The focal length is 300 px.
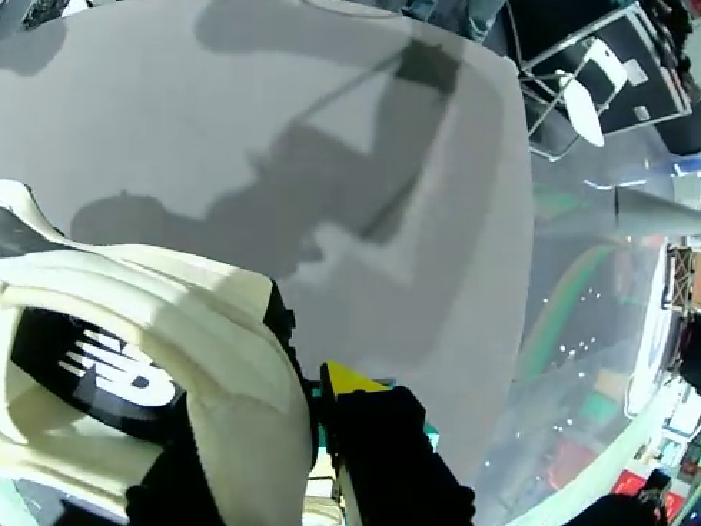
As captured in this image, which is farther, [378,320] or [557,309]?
[557,309]

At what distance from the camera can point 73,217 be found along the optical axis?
0.929 ft

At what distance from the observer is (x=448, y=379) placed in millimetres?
462

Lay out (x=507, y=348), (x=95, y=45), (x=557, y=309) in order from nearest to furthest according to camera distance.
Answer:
(x=95, y=45) → (x=507, y=348) → (x=557, y=309)

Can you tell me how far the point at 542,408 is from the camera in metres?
1.62

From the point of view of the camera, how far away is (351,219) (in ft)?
1.30

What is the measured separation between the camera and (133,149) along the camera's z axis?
30.6cm

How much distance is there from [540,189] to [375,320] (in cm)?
164.8

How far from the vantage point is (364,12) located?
38.5 centimetres

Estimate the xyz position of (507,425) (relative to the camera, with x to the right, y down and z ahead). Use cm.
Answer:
(101.7, 101.3, 152.3)

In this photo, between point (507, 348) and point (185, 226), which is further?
point (507, 348)

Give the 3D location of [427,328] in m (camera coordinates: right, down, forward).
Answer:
(0.117, 0.098, 0.441)

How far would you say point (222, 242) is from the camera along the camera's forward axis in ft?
1.15

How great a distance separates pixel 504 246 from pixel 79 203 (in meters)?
0.67

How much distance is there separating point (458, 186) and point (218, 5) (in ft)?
1.61

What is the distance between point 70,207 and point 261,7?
42.4 cm

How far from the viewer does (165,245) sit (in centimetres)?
32.9
